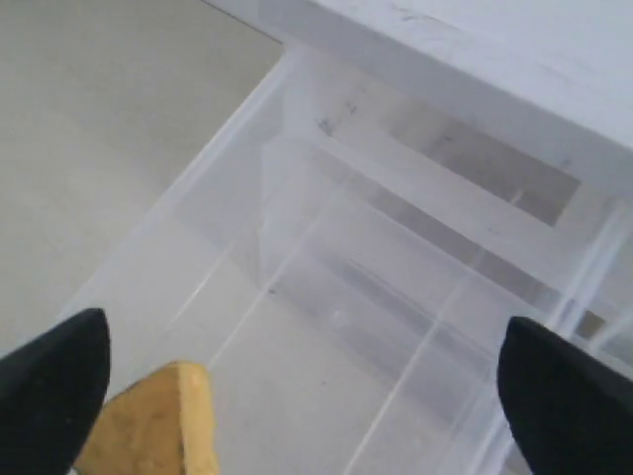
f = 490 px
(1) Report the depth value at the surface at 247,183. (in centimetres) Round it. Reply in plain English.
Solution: 44cm.
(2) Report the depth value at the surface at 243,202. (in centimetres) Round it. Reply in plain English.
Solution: 42cm.
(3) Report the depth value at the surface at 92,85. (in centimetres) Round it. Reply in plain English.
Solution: 53cm.
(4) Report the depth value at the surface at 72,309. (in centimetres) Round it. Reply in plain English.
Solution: 35cm.
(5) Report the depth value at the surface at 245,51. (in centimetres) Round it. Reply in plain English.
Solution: 57cm.
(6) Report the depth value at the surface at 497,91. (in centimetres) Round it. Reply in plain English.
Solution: 15cm.
